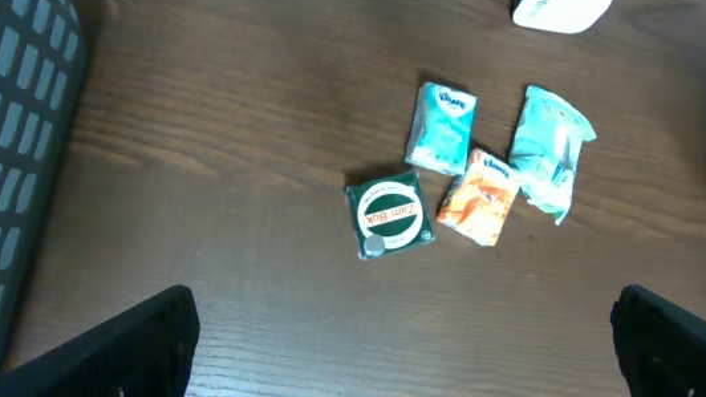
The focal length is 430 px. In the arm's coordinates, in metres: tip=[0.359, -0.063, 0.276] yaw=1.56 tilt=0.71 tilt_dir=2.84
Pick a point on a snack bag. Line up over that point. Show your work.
Snack bag: pixel (482, 193)
Where the gripper would land: (318, 269)
Error right in the picture ≈ 0.136 m
Error up in the picture ≈ 0.066 m
Picture right, in the arm's axes = (cos(yaw), sin(yaw)) = (cos(1.56), sin(1.56)) = (0.011, 1.000)
Picture up, in the arm's axes = (-sin(yaw), cos(yaw)) = (-1.000, 0.011)
Move = error right × picture right + error up × picture up = 0.136 × (0.011, 1.000) + 0.066 × (-1.000, 0.011) = (-0.065, 0.137) m
New position = tip + move = (0.359, -0.063) + (-0.065, 0.137) = (0.294, 0.074) m
Distance to move = √((-0.065)² + 0.137²) = 0.152 m
Lined up before moving (within 0.02 m)? 0.152 ≥ 0.02, so no
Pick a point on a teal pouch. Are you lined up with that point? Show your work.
Teal pouch: pixel (441, 133)
Where the gripper would land: (318, 269)
Error right in the picture ≈ 0.097 m
Error up in the picture ≈ 0.116 m
Picture right, in the arm's axes = (cos(yaw), sin(yaw)) = (cos(1.56), sin(1.56)) = (0.011, 1.000)
Picture up, in the arm's axes = (-sin(yaw), cos(yaw)) = (-1.000, 0.011)
Move = error right × picture right + error up × picture up = 0.097 × (0.011, 1.000) + 0.116 × (-1.000, 0.011) = (-0.115, 0.098) m
New position = tip + move = (0.359, -0.063) + (-0.115, 0.098) = (0.244, 0.035) m
Distance to move = √((-0.115)² + 0.098²) = 0.151 m
Lined up (within 0.02 m)? 0.151 ≥ 0.02, so no
